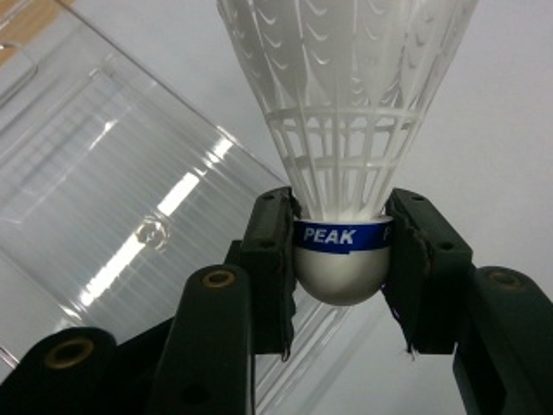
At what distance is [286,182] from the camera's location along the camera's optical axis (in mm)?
281

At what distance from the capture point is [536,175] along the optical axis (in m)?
0.283

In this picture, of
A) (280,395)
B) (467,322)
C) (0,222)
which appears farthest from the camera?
(0,222)

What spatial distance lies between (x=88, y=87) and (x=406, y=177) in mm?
253

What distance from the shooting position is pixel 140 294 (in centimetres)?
26.6

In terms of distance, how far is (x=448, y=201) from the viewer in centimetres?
27.9

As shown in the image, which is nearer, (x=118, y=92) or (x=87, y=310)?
(x=87, y=310)

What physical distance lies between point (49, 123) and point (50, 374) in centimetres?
28.5

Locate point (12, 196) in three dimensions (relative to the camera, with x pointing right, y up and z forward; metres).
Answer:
(-0.188, 0.008, 0.279)

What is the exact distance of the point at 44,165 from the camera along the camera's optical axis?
28.3 cm

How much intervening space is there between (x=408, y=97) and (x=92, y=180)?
0.853 feet

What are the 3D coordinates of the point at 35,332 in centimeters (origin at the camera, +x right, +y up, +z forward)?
(-16.2, -8.4, 26.2)

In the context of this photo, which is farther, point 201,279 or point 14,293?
point 14,293

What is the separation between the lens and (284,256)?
80 millimetres

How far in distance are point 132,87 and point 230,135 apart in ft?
0.279

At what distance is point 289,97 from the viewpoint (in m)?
0.079

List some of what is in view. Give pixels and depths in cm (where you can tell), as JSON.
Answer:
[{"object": "clear tray", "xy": [50, 199]}, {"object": "white plastic shuttlecock", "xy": [344, 130], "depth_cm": 7.9}]

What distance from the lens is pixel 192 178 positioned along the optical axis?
0.923 ft
